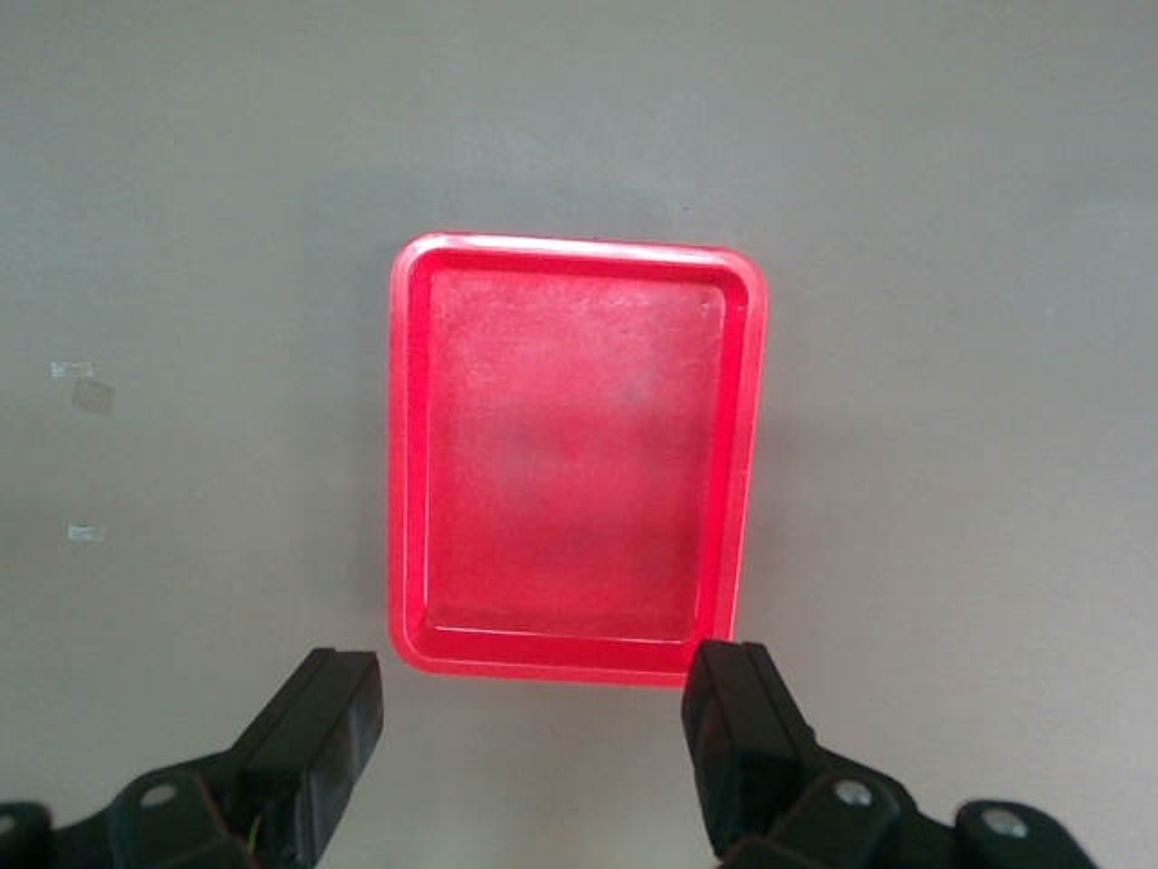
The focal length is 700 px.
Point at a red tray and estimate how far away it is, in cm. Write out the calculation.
Pixel: (576, 379)
Opposite edges: (556, 678), (581, 242)
Size in the image = √((581 − 556)² + (678 − 242)²) = 437 px
Actual size ≈ 32.7 cm
Depth = focal length × actual size / size in the image = 700 × 32.7 / 437 = 52.4 cm
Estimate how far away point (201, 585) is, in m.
0.56
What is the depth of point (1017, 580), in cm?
55.2
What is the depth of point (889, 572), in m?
0.55
